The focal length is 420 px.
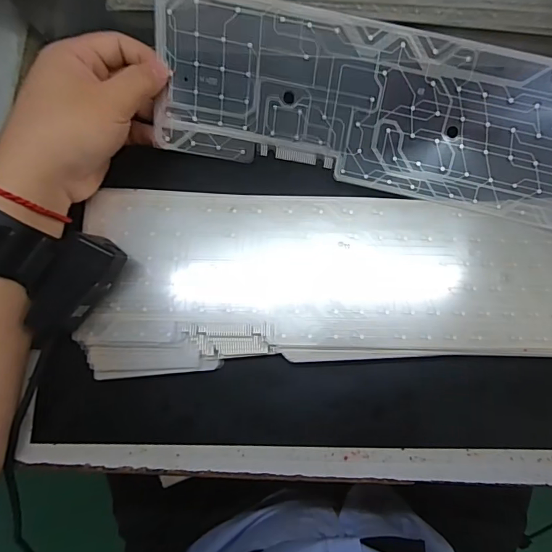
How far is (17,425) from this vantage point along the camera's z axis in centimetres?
31.9

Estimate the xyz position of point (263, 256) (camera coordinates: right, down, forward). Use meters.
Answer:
(-0.007, -0.014, 0.317)

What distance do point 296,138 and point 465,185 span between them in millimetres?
135

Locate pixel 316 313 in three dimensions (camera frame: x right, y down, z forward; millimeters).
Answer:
(32, 27, 301)

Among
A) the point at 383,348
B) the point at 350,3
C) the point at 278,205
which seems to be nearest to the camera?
the point at 383,348

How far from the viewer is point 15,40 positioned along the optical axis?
0.409 metres

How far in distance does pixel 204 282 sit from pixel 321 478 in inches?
6.58

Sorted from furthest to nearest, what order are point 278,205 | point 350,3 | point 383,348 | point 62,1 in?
point 62,1, point 350,3, point 278,205, point 383,348

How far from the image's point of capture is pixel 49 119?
0.963 feet

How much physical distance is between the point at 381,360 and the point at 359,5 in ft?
0.981

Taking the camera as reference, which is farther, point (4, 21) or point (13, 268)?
point (4, 21)

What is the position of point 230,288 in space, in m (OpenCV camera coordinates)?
(-0.030, 0.009, 0.315)

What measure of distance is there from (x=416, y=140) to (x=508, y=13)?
158mm

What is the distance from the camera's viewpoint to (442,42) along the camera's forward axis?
27.1cm

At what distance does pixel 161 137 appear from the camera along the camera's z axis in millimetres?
338

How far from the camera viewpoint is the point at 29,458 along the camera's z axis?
332 millimetres

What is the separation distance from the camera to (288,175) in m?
0.340

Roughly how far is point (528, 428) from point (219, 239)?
0.273 metres

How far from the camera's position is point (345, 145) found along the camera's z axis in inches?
12.63

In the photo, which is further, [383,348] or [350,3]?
[350,3]

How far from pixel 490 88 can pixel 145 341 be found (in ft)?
0.990

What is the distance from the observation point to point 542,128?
27.4cm
